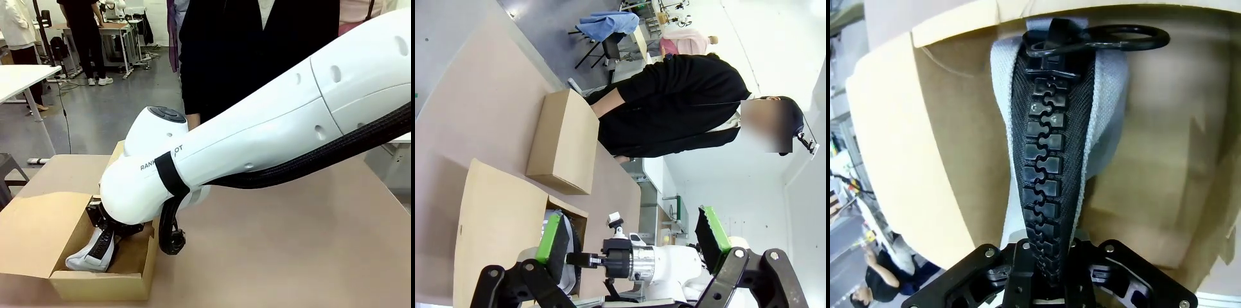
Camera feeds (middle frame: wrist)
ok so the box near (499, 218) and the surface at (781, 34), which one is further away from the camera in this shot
the surface at (781, 34)
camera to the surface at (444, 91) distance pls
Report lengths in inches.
approximately 13.2in
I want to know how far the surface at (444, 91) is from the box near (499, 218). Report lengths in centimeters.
approximately 25.9cm
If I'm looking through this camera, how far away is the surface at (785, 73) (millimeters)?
approximately 2535mm
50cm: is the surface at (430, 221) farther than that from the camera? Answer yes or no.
no
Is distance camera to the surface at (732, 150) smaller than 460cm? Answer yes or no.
yes
